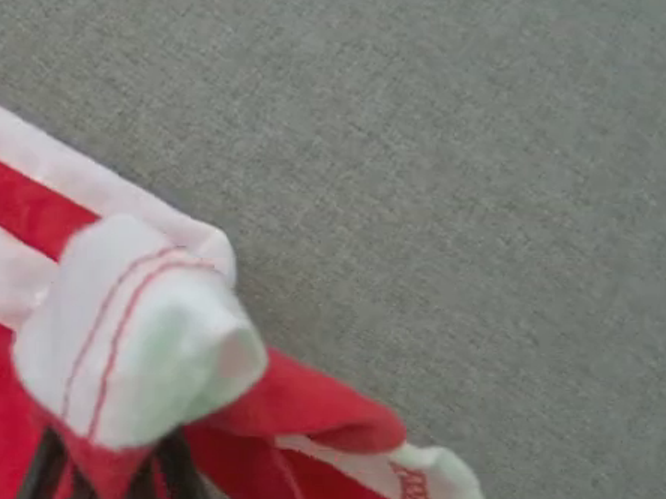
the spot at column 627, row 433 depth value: 10.6 inches
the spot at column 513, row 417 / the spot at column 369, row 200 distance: 3.2 inches
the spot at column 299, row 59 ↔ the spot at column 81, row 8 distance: 3.0 inches
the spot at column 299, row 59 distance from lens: 10.5 inches
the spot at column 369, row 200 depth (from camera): 10.2 inches
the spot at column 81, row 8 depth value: 9.6 inches
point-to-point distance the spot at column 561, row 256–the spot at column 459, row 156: 1.9 inches
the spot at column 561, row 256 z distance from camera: 11.0 inches
